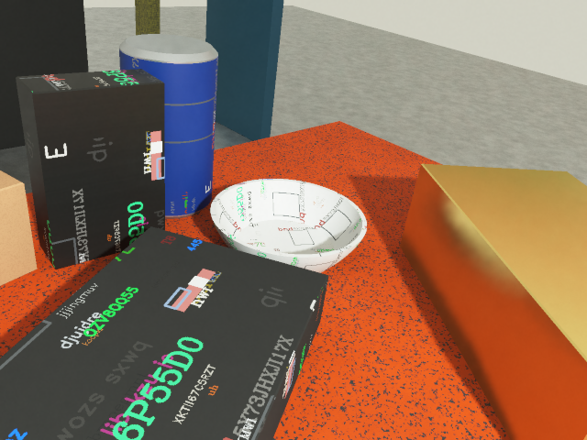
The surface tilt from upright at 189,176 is 0 deg.
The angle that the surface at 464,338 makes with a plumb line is 0 deg.
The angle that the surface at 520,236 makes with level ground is 0 deg.
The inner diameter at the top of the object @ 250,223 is 101 millimetres.
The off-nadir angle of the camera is 60 deg.
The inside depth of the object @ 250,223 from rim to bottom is 26 millimetres.
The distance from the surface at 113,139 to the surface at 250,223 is 123 millimetres.
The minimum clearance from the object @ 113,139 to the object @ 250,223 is 31 millimetres.
